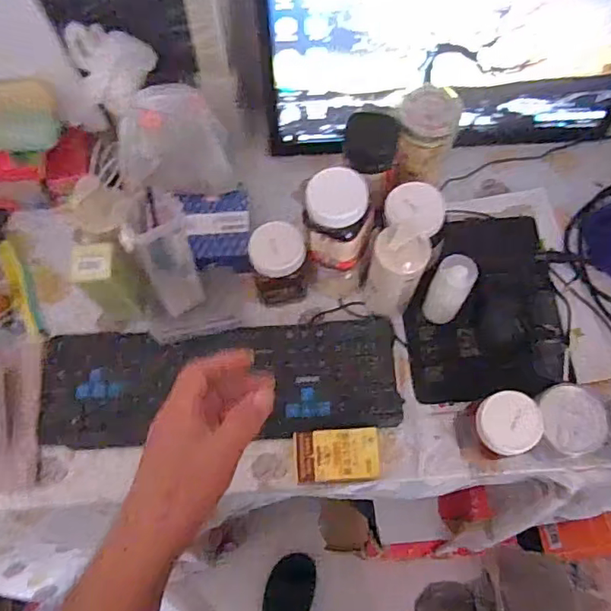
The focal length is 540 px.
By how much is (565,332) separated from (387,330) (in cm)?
22.9

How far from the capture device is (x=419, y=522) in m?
1.136

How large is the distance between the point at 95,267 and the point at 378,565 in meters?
1.147

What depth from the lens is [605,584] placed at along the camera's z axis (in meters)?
1.020

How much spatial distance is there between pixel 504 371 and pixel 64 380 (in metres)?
0.547

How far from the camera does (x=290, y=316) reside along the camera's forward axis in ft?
2.354

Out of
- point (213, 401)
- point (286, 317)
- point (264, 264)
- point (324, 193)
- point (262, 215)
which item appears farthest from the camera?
point (262, 215)

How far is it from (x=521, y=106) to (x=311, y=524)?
111.7cm

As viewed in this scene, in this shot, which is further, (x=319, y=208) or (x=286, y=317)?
(x=286, y=317)

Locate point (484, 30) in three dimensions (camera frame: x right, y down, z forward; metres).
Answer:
(0.227, -0.343, 0.698)

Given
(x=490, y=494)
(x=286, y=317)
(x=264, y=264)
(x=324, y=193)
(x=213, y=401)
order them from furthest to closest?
(x=490, y=494)
(x=286, y=317)
(x=264, y=264)
(x=324, y=193)
(x=213, y=401)

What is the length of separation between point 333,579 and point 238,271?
100.9 centimetres

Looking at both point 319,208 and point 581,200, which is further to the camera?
point 581,200

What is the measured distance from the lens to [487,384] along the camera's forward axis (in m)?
0.675

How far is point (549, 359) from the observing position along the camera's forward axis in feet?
2.252

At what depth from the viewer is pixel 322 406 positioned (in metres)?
0.657

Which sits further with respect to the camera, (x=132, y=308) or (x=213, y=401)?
(x=132, y=308)

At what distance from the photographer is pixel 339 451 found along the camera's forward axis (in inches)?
23.81

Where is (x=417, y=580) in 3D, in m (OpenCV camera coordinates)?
(0.285, 0.693, 1.327)

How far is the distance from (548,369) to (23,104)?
2.504ft

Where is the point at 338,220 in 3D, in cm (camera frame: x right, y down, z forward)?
(3.7, -8.9, 58.7)

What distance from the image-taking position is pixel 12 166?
2.506ft

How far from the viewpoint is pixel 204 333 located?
2.307 ft
